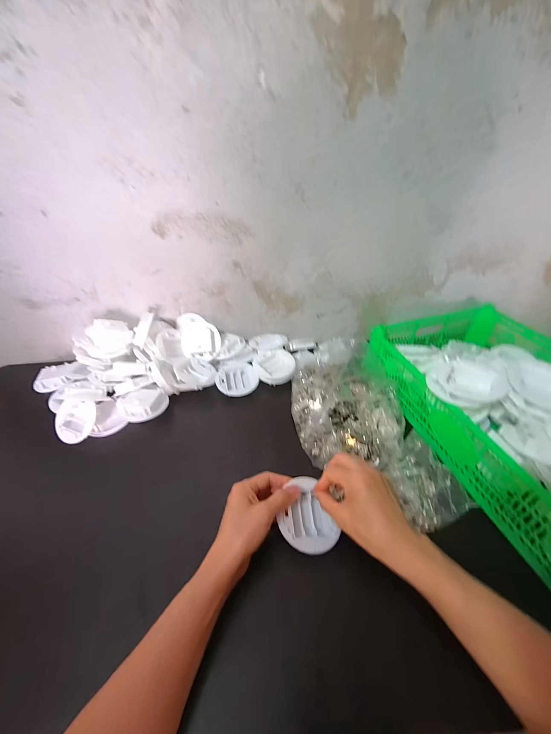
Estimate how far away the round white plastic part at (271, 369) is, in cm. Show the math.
Endpoints: (253, 365), (296, 365)
Actual size ~ 9.3 cm
Size in the image = 296 - 253 = 43 px
Focal length ~ 280 px
Depth = focal length * actual size / size in the image = 280 * 9.3 / 43 = 60.6 cm
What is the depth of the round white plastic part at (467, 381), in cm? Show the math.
Endpoints: (427, 385), (508, 382)
Actual size ~ 12.3 cm
Size in the image = sqrt((508 - 427)**2 + (385 - 382)**2) = 81 px
Depth = focal length * actual size / size in the image = 280 * 12.3 / 81 = 42.5 cm
